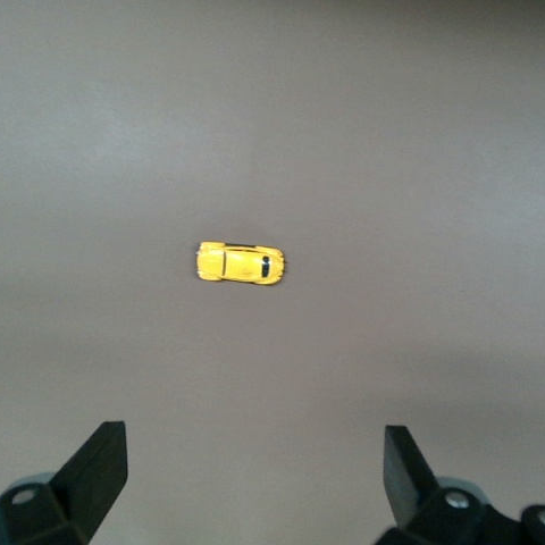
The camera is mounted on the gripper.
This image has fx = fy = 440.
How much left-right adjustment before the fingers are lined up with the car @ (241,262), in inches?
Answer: Roughly 1.6 in left.
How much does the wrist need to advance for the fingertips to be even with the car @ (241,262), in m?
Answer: Approximately 0.371 m.
